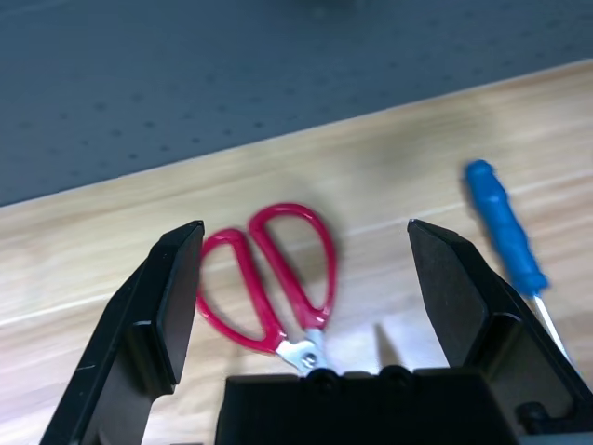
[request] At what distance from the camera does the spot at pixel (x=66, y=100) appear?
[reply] approx. 201 millimeters
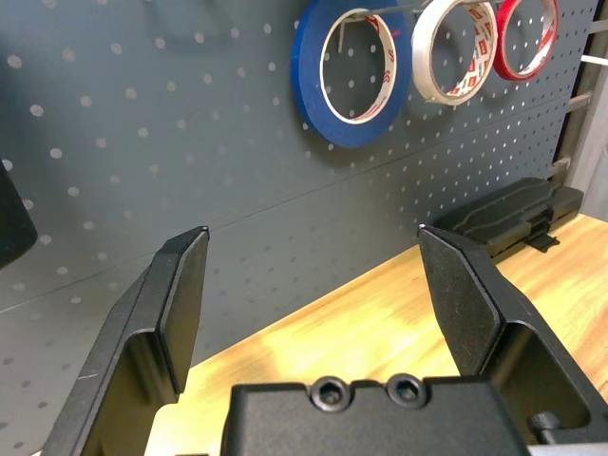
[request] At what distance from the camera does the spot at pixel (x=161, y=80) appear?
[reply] approx. 229 millimeters
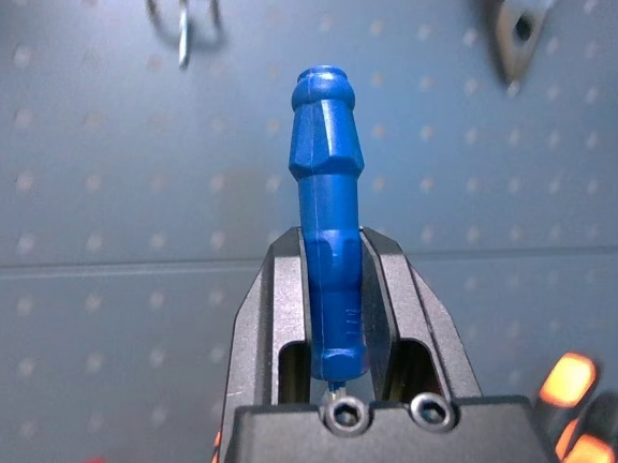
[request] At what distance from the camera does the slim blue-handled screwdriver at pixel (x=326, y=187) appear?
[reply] approx. 118 millimeters
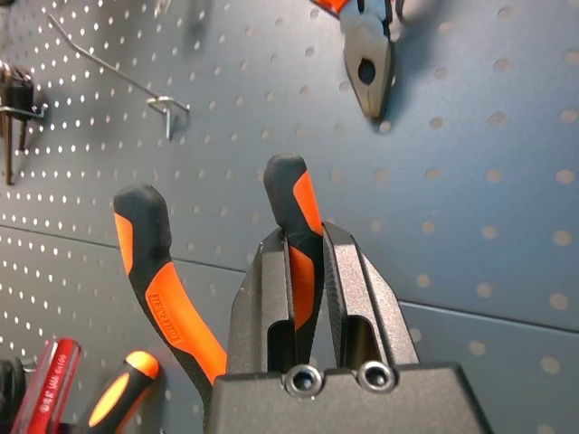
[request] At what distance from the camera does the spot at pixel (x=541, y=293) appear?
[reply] approx. 135 millimeters
